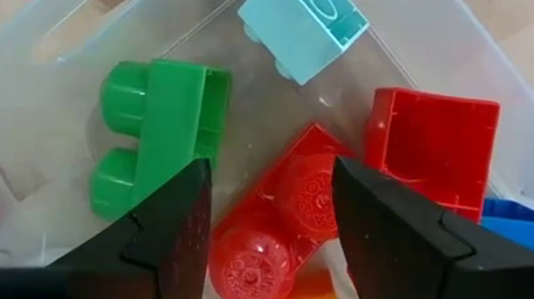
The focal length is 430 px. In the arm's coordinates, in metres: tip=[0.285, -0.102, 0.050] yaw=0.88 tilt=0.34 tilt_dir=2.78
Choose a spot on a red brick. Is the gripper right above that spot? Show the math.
Red brick: pixel (274, 229)
Where the gripper would land: (282, 161)
Offset right in the image ≈ -0.003 m
Offset up in the image ≈ -0.020 m
Image right, in the arm's axes = (cos(yaw), sin(yaw)) = (cos(0.88), sin(0.88)) = (0.637, 0.771)
Image up, in the arm's axes = (-sin(yaw), cos(yaw)) = (-0.771, 0.637)
Move = offset right × image right + offset up × image up = -0.003 × (0.637, 0.771) + (-0.020) × (-0.771, 0.637) = (0.014, -0.015) m
Goal = tip + move = (0.285, -0.102) + (0.014, -0.015) = (0.299, -0.117) m
Distance to move = √(0.014² + (-0.015)²) = 0.021 m
Lined up (within 0.02 m)? 0.021 ≥ 0.02, so no
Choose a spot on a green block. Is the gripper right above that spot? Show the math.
Green block: pixel (156, 131)
Where the gripper would land: (282, 161)
Offset right in the image ≈ -0.041 m
Offset up in the image ≈ 0.010 m
Image right, in the arm's axes = (cos(yaw), sin(yaw)) = (cos(0.88), sin(0.88)) = (0.637, 0.771)
Image up, in the arm's axes = (-sin(yaw), cos(yaw)) = (-0.771, 0.637)
Move = offset right × image right + offset up × image up = -0.041 × (0.637, 0.771) + 0.010 × (-0.771, 0.637) = (-0.034, -0.025) m
Goal = tip + move = (0.285, -0.102) + (-0.034, -0.025) = (0.251, -0.127) m
Distance to move = √((-0.034)² + (-0.025)²) = 0.042 m
Lined up (within 0.02 m)? 0.042 ≥ 0.02, so no
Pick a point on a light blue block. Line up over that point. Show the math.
Light blue block: pixel (304, 18)
Where the gripper would land: (282, 161)
Offset right in the image ≈ 0.006 m
Offset up in the image ≈ 0.045 m
Image right, in the arm's axes = (cos(yaw), sin(yaw)) = (cos(0.88), sin(0.88)) = (0.637, 0.771)
Image up, in the arm's axes = (-sin(yaw), cos(yaw)) = (-0.771, 0.637)
Move = offset right × image right + offset up × image up = 0.006 × (0.637, 0.771) + 0.045 × (-0.771, 0.637) = (-0.031, 0.033) m
Goal = tip + move = (0.285, -0.102) + (-0.031, 0.033) = (0.254, -0.069) m
Distance to move = √((-0.031)² + 0.033²) = 0.045 m
Lined up to begin with (within 0.02 m)? 0.045 ≥ 0.02, so no
